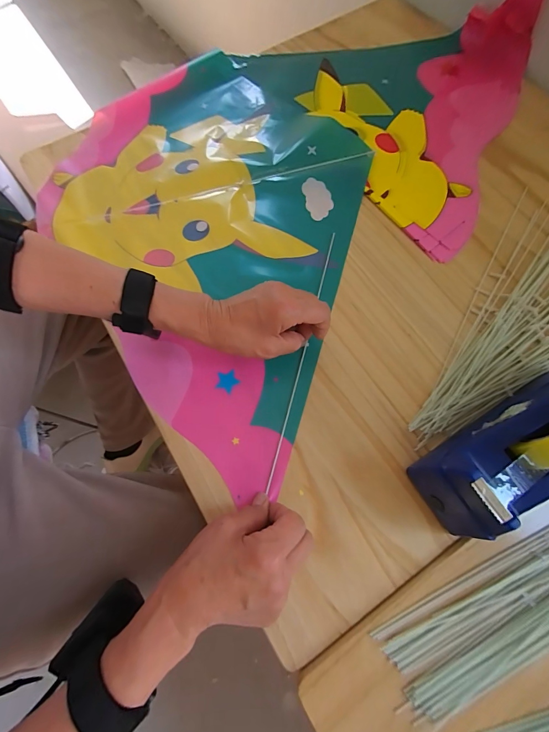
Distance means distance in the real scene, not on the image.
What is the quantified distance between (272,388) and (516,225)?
39.8cm

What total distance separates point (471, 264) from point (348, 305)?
170 millimetres

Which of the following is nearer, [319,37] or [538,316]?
[538,316]

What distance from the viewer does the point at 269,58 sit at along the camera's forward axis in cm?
57.9

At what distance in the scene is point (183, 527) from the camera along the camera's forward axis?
336mm

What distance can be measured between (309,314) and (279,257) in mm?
155

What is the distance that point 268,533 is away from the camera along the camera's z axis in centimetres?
25.7

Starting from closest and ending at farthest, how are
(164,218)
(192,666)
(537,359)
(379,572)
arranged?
(379,572) → (537,359) → (164,218) → (192,666)

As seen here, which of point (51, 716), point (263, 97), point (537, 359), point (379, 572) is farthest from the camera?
point (263, 97)

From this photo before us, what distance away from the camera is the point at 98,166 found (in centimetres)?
50.1

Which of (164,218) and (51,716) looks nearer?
(51,716)

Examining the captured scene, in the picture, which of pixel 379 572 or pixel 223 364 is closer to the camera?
pixel 379 572

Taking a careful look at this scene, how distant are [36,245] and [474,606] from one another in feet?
1.573

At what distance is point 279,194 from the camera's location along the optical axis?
0.469 m

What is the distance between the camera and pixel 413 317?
39.7 cm

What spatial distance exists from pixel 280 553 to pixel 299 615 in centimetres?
9.4

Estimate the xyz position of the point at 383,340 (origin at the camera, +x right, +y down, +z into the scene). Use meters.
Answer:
(0.131, -0.030, 0.389)

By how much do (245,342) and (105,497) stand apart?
22.9cm

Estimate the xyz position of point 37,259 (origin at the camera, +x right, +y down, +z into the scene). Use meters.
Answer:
(-0.192, -0.086, 0.261)

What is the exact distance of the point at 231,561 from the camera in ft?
0.796

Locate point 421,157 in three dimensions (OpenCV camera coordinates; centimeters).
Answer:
(22.0, -31.1, 48.3)

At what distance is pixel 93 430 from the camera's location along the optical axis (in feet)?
2.844

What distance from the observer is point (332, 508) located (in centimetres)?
32.2
